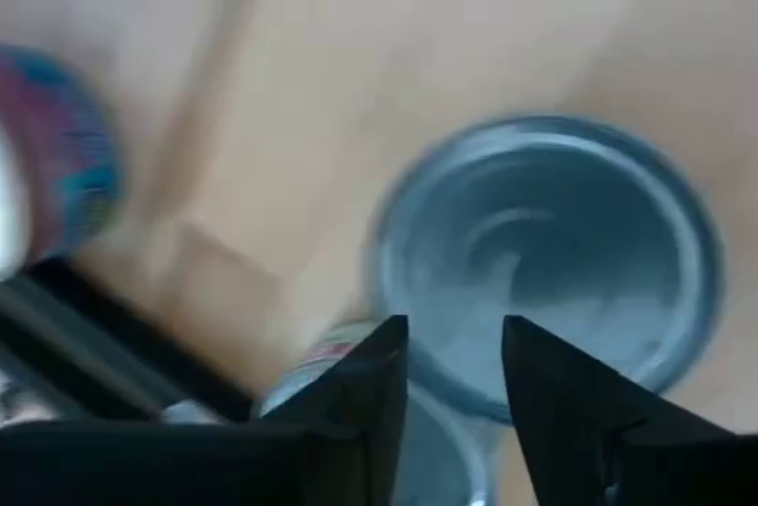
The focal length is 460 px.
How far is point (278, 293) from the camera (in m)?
0.17
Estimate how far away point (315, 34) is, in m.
0.13
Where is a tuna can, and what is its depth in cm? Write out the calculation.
Position in the image: (34, 159)
Edges: (33, 51), (33, 262)
Size in pixels = 262 - 51 = 211 px
Real size ≈ 7.2 cm
Distance = focal length × real size / size in pixels = 460 × 7.2 / 211 = 15.7 cm
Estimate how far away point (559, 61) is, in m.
0.12
